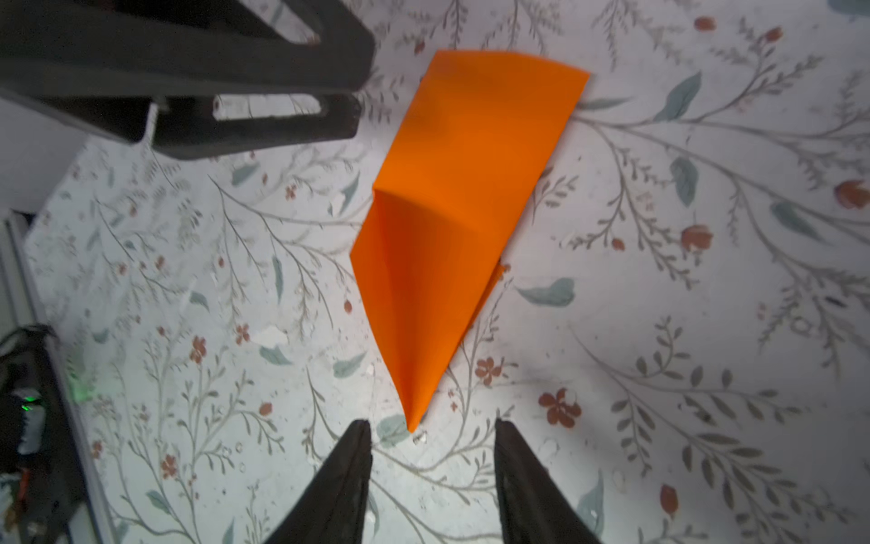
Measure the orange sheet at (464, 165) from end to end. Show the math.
True span: about 18.4 cm
Endpoints: (380, 350), (516, 53)
Span in the image = sqrt((516 - 380)^2 + (350 - 53)^2) = 327 px
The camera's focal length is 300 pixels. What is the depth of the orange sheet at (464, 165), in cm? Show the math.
Distance = focal length * true span / span in the image = 300 * 18.4 / 327 = 16.9 cm
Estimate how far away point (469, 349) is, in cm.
16.0
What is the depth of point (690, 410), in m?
0.124
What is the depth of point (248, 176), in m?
0.252
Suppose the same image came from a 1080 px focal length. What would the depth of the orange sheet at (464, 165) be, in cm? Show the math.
Distance = focal length * true span / span in the image = 1080 * 18.4 / 327 = 60.8 cm
